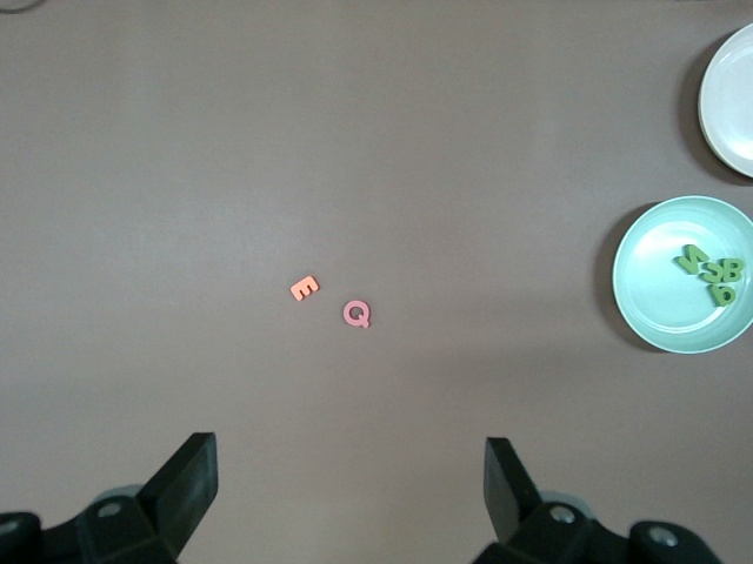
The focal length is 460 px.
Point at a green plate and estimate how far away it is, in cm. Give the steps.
Position in the image: (659, 283)
Endpoints: (682, 196), (682, 353)
Span in pixels = 353 - 196 = 157 px
Real span ≈ 19.7 cm
Distance from the camera = focal length · real span / span in pixels = 460 · 19.7 / 157 = 57.7 cm
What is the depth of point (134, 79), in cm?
57.7
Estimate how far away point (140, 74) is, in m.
0.576
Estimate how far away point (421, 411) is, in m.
0.598
